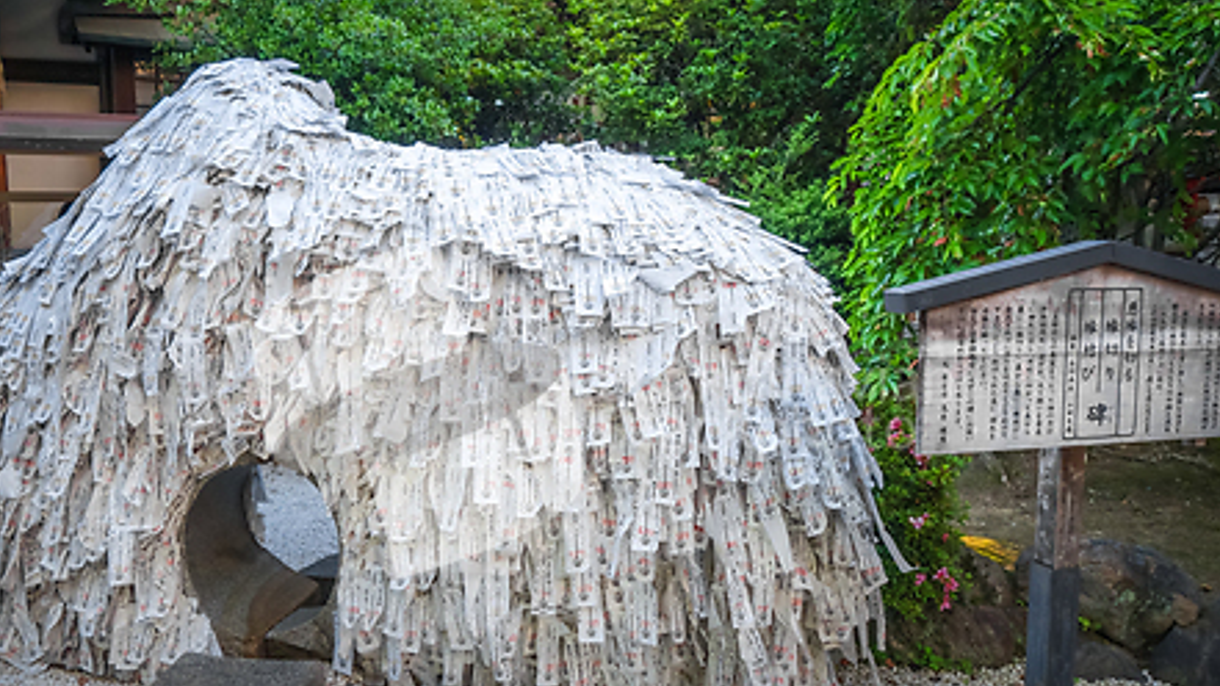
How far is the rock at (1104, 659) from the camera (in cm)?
489.1
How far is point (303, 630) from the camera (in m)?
4.71
